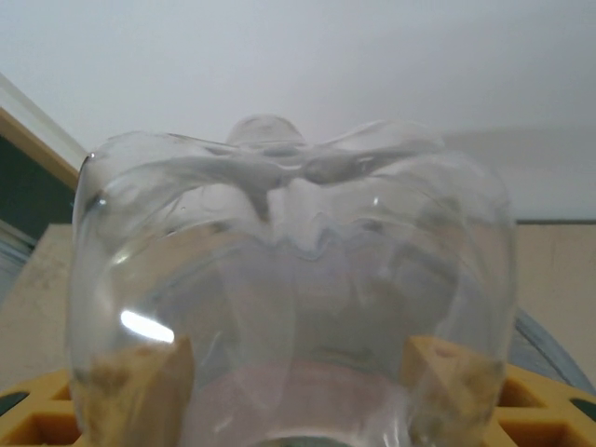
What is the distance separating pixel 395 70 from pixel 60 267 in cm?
67.9

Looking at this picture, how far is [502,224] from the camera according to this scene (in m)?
0.449

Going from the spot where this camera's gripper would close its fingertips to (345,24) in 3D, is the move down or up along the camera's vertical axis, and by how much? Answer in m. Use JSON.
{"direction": "up", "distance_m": 0.199}

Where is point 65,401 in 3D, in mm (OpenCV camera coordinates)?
(-39, 30, 61)

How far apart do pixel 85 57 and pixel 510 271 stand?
1.764ft

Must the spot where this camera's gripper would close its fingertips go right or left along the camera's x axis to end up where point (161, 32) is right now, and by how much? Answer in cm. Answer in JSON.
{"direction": "left", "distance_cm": 13.0}

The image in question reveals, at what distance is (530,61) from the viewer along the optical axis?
0.980ft

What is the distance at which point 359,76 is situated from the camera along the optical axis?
347 millimetres

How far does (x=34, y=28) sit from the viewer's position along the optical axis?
382 mm

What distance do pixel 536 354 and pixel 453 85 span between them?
0.261 metres

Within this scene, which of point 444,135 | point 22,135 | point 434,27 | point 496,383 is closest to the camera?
point 496,383

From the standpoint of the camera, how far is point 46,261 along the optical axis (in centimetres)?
71.1

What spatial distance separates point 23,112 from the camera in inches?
20.14

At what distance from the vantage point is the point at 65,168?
609mm

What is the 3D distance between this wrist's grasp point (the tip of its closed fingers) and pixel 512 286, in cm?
40.3

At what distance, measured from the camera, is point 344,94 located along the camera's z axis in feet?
1.211

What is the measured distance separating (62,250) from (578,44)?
82.5 cm

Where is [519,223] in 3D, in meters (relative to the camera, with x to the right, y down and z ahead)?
(0.283, 0.003, 0.461)

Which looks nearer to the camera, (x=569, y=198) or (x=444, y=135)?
(x=444, y=135)

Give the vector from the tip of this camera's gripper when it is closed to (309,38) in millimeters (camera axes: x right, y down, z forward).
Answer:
(12, -196, 231)

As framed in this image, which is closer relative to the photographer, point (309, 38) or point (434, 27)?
point (434, 27)

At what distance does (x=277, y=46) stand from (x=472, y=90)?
18.4cm

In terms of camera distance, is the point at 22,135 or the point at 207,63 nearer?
the point at 207,63

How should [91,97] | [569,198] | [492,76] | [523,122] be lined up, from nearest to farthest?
1. [492,76]
2. [523,122]
3. [569,198]
4. [91,97]

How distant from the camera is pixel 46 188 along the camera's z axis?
0.806 m

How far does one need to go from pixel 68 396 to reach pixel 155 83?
413 mm

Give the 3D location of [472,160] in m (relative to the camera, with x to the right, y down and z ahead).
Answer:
(0.195, -0.067, 0.402)
